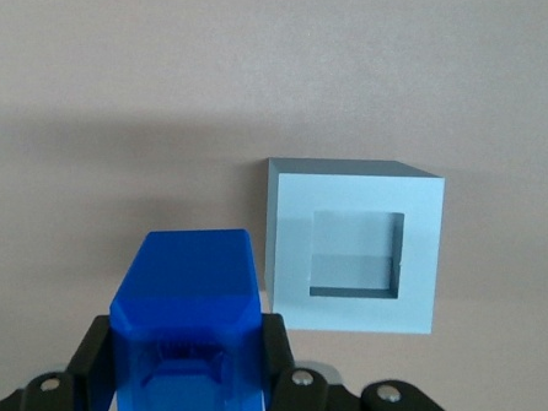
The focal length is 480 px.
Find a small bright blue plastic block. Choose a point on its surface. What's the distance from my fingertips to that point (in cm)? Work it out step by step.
Where the fingertips would meet: at (192, 326), depth ≈ 15.5 cm
Small bright blue plastic block: at (184, 309), depth ≈ 14.0 cm
Ahead = object depth − fingertip depth = 14.0 − 15.5 = -1.5 cm
Right of the fingertips ≈ -0.1 cm
Down from the fingertips ≈ -1.0 cm
Straight-line distance = √(ahead² + right² + down²) = √((-1.5)² + (-0.1)² + (-1.0)²) = 1.8 cm
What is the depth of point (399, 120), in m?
0.333
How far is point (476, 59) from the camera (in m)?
0.327
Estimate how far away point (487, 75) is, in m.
0.328
